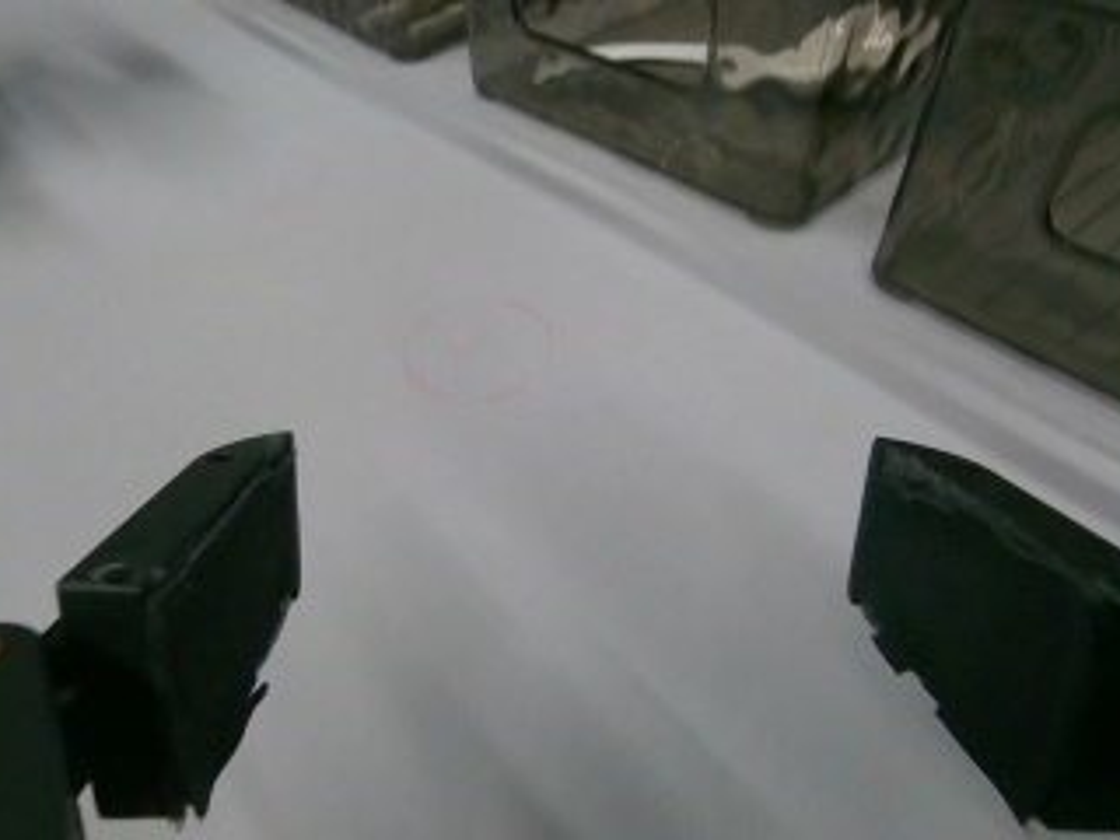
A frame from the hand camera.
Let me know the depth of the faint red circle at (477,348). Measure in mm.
approx. 198 mm
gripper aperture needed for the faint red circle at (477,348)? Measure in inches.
approx. 1.5 in
